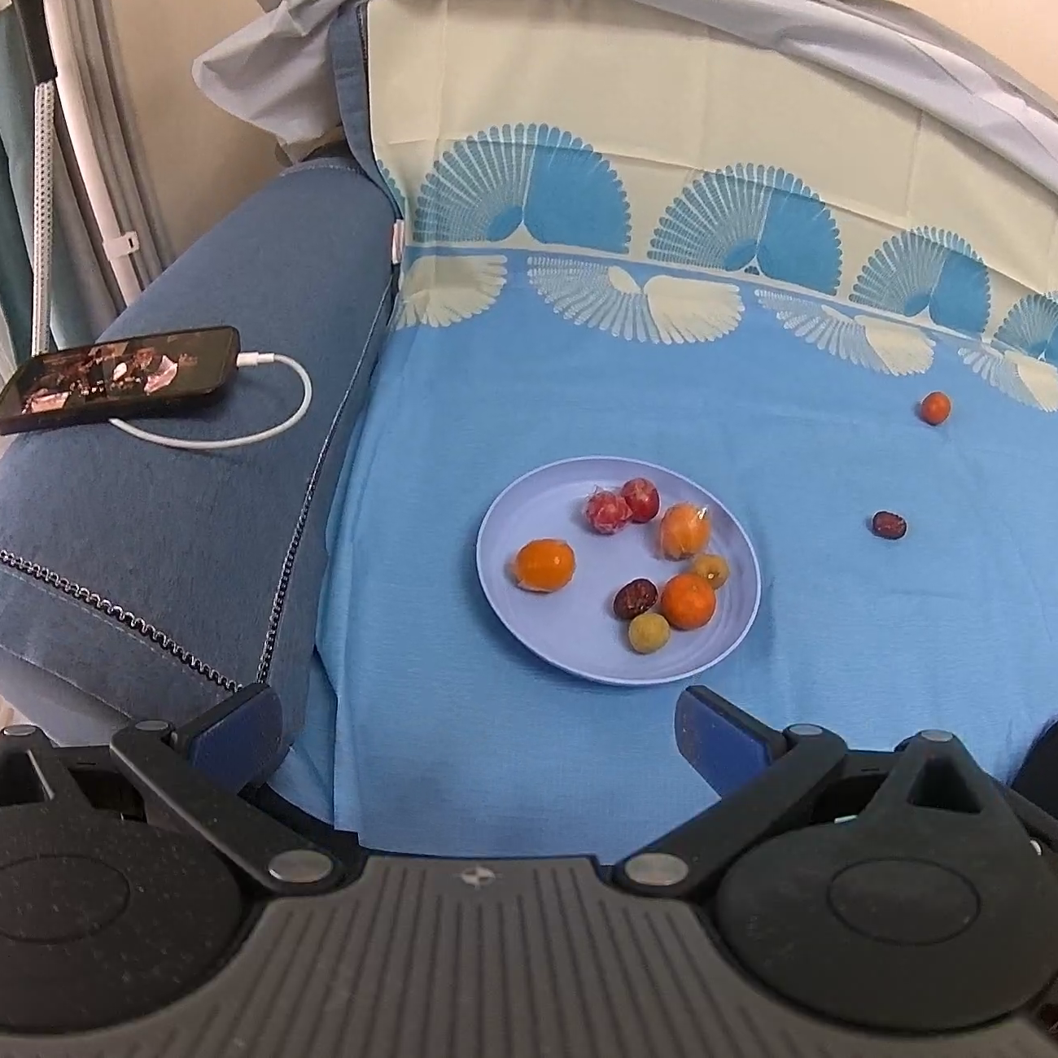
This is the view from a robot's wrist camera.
Is the 2 cm opening of the gripper too small for the orange fruit at [687, 601]? Reply YES or NO.
Answer:
YES
What is the camera-frame offset (left/right, up/down, forward/back) of the orange fruit at [687, 601] relative to the dark red fruit at [642, 497]? (in centimeters)
Answer:
1.4 cm to the right, 7.0 cm down and 6.1 cm back
